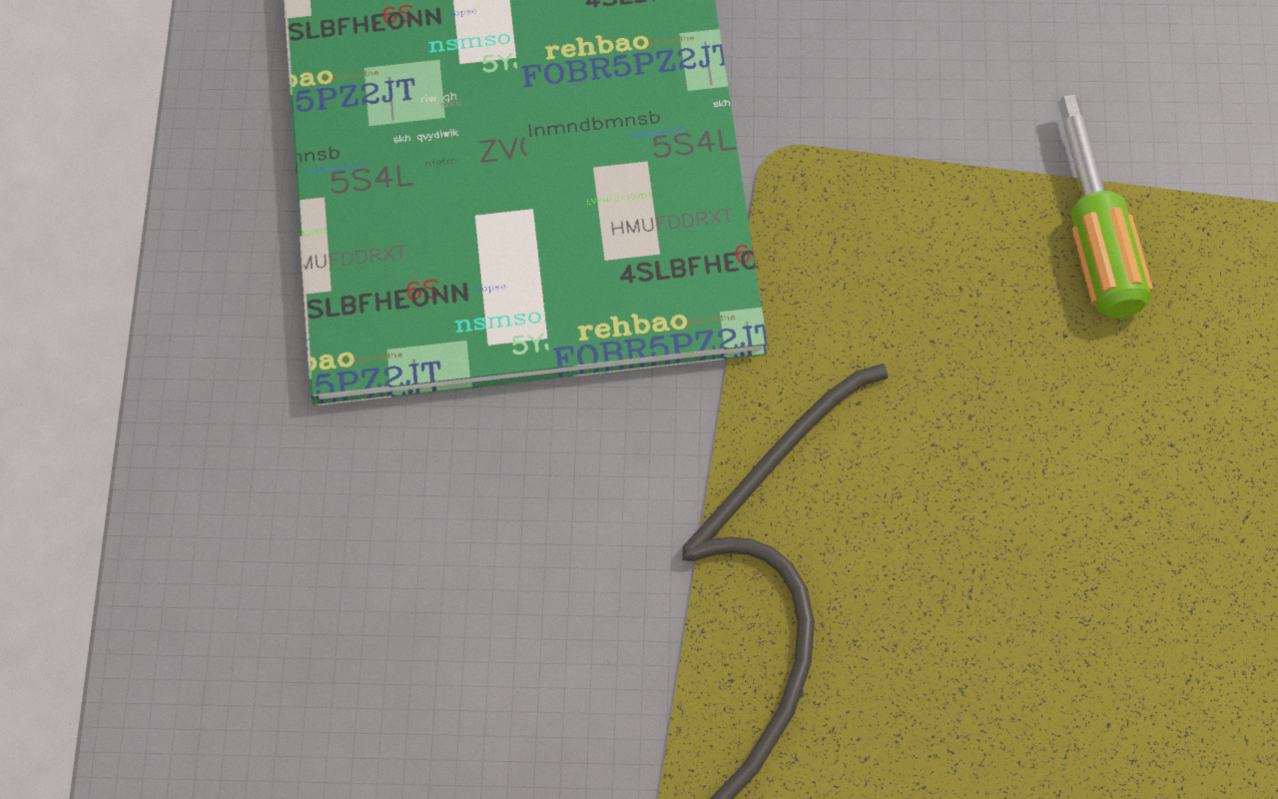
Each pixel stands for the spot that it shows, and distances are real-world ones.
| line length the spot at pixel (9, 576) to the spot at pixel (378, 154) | 940 mm |
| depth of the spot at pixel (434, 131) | 1023 mm |
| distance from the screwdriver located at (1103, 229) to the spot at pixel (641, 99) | 186 mm |
